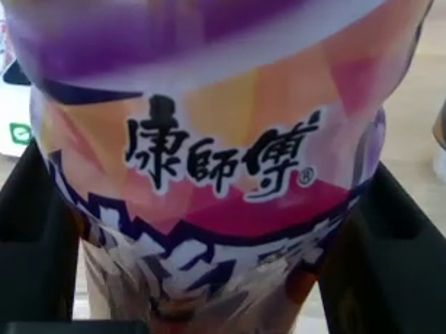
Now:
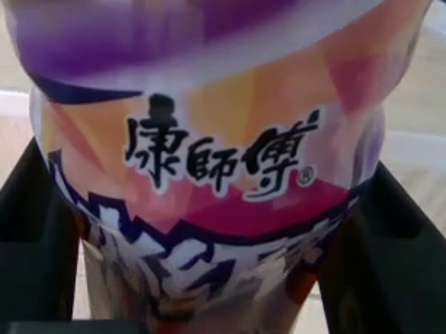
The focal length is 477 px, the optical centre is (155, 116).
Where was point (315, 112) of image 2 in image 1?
on the gripper
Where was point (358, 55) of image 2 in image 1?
on the gripper
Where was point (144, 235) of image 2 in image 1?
on the gripper
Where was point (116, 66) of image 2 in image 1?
on the gripper
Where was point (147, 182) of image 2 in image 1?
moved
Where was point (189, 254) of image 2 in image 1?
moved
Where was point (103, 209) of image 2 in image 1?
on the gripper
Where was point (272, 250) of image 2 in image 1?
on the gripper
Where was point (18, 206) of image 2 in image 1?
on the gripper
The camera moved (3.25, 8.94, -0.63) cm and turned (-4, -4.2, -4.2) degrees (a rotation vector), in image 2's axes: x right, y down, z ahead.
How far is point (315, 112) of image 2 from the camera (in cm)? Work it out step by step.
Match in image 1: it moves with the camera, so can't triangulate
Depth ≈ 6.6 cm
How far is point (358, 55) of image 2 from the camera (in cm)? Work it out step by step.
Match in image 1: it moves with the camera, so can't triangulate
Depth ≈ 6.3 cm
